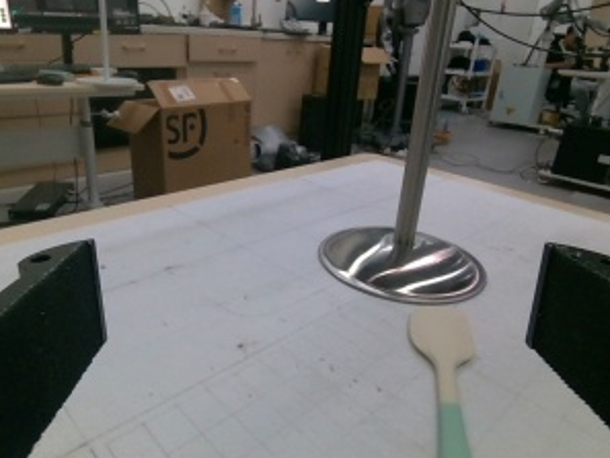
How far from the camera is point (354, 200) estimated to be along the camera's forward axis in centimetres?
56.9

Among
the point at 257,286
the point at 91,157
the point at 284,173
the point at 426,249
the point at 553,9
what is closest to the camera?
the point at 257,286

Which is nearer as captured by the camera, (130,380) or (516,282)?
(130,380)

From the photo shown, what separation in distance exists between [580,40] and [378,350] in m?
4.723

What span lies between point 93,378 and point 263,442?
10.6cm

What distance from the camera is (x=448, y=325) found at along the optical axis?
329 mm

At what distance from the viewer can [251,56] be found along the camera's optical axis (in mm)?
3060

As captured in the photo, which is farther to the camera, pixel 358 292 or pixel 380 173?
pixel 380 173

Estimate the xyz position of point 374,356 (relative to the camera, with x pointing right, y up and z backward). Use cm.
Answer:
(4.4, -8.2, -28.9)

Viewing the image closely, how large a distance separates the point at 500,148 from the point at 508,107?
3.883 feet

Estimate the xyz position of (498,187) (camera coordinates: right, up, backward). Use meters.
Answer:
(0.280, 0.060, -0.672)

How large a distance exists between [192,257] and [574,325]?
342 mm

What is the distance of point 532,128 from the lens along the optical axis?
4.789m

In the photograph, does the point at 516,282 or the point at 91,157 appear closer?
the point at 516,282

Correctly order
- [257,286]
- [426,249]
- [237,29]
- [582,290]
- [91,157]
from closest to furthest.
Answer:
[582,290] < [257,286] < [426,249] < [91,157] < [237,29]

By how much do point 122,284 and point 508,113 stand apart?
5.187 m

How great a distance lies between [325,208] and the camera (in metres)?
0.535

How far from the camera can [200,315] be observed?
31.3 cm

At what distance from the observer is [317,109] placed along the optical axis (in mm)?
3290

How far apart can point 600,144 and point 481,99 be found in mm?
2367

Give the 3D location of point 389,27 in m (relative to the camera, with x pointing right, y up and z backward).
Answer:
(0.636, 1.536, -3.465)

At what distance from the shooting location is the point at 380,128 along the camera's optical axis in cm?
397.6

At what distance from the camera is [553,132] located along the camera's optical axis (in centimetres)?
435.1
